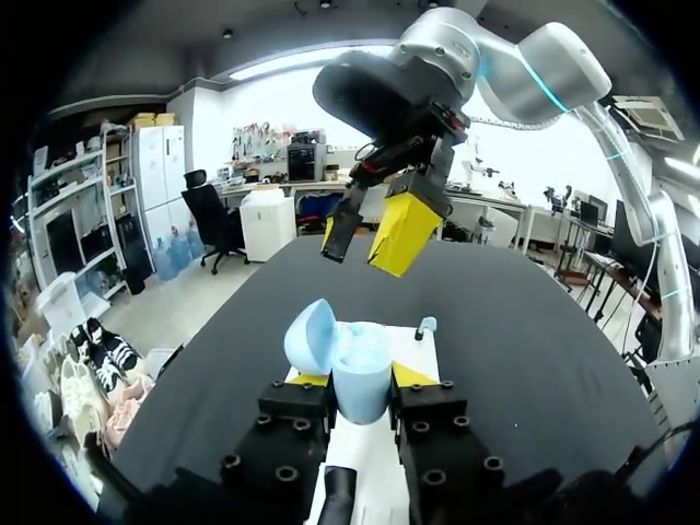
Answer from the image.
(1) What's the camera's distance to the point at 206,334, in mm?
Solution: 272 mm or so.
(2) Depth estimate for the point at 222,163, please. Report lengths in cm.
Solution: That's 284.5 cm.
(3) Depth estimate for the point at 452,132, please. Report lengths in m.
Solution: Roughly 0.105 m from the viewpoint.
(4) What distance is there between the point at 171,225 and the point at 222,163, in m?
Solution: 1.335 m or so.
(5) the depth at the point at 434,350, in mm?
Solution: It's about 256 mm away.
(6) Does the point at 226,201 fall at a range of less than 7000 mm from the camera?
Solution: yes
